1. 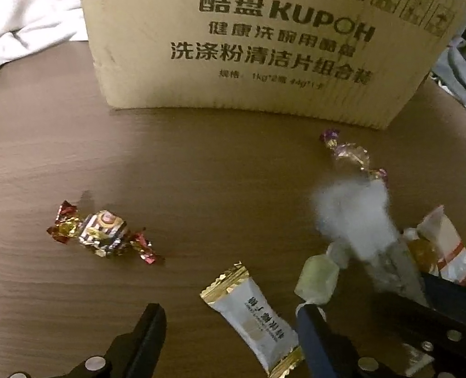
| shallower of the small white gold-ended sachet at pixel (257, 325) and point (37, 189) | The small white gold-ended sachet at pixel (257, 325). |
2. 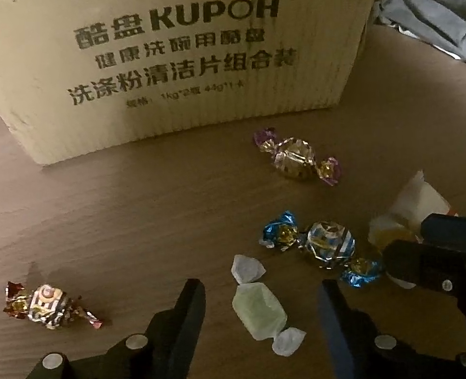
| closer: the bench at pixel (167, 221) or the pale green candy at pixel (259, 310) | The pale green candy. |
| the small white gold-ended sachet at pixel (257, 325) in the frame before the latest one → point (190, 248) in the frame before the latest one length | 5.3 centimeters. |
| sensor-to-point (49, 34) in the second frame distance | 10.9 centimeters. |
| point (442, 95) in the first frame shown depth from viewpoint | 31.2 centimeters. |
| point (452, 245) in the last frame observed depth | 12.5 centimeters. |
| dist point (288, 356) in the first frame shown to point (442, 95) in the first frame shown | 40.6 centimeters. |
